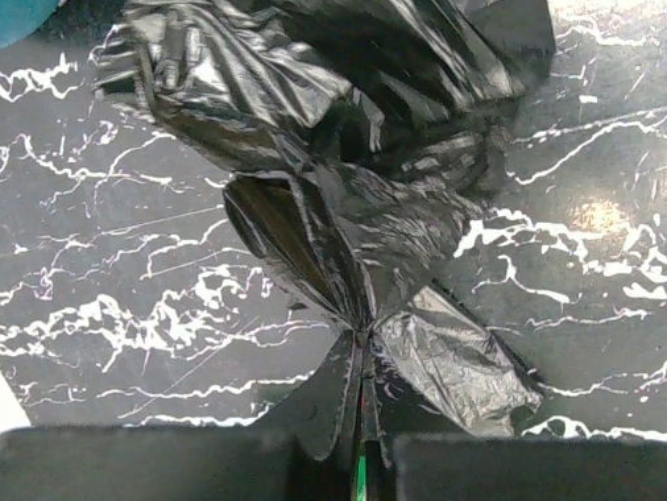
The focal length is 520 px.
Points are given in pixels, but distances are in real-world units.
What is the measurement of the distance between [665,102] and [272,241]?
229 mm

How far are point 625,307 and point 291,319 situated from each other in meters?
0.231

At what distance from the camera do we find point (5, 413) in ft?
1.897

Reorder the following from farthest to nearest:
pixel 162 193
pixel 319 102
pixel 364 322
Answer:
pixel 162 193
pixel 319 102
pixel 364 322

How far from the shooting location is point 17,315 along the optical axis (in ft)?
1.723

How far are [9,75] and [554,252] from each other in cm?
41.8

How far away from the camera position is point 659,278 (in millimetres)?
285

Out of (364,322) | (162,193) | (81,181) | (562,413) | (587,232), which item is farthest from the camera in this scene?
(81,181)

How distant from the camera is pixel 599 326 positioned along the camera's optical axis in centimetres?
30.8

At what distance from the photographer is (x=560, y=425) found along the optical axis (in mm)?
342

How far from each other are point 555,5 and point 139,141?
290 mm

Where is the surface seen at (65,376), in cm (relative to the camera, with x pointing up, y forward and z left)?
(-12.9, 53.4, 27.3)

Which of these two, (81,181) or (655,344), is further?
(81,181)

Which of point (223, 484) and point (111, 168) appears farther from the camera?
point (111, 168)

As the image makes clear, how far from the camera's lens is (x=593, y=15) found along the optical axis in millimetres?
255

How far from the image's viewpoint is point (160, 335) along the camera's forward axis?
458 mm

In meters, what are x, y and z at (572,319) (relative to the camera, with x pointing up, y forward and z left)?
(-0.044, 0.313, -0.151)

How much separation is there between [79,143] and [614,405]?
43.3 cm

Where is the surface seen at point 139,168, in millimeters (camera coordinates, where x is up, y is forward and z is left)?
(61, 399, 145)

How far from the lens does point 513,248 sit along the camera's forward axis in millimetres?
312

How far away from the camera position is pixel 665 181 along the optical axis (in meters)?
0.267

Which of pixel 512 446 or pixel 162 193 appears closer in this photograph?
pixel 512 446

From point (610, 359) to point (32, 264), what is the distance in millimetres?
489
